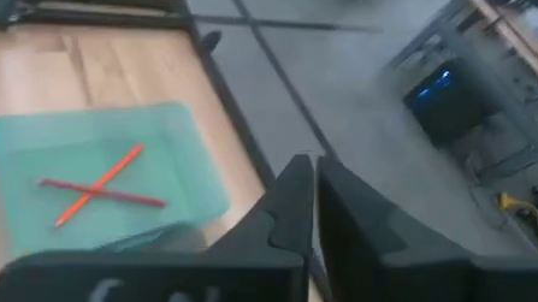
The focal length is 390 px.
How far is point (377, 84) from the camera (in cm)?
333.1
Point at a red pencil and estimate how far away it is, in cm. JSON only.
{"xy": [98, 191], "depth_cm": 52.0}
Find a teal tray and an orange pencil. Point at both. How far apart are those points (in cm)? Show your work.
Teal tray: pixel (65, 147), depth: about 53.4 cm
Orange pencil: pixel (135, 152), depth: about 58.5 cm
Difference in the image plane: about 8.0 cm
Depth difference = 58.5 - 53.4 = 5.1 cm
Distance = sqrt(difference in the image plane^2 + depth difference^2) = sqrt(8.0^2 + 5.1^2) = 9.5 cm
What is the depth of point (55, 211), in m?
0.479
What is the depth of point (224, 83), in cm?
76.3
